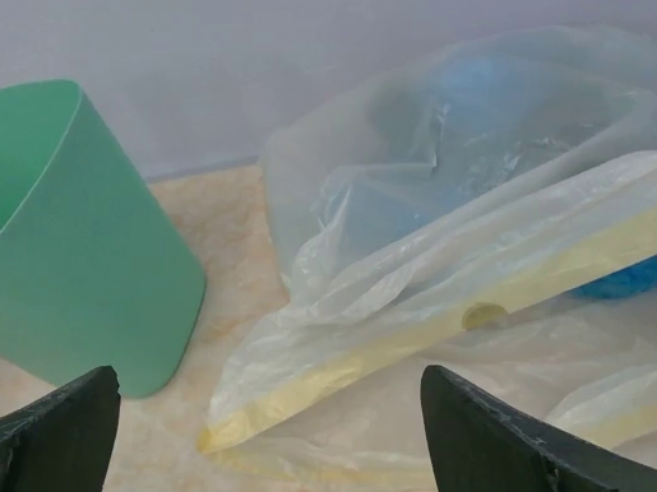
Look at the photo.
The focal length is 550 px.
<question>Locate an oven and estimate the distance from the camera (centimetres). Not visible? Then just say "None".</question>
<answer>None</answer>
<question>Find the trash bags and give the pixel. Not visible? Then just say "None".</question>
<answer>(508, 246)</answer>
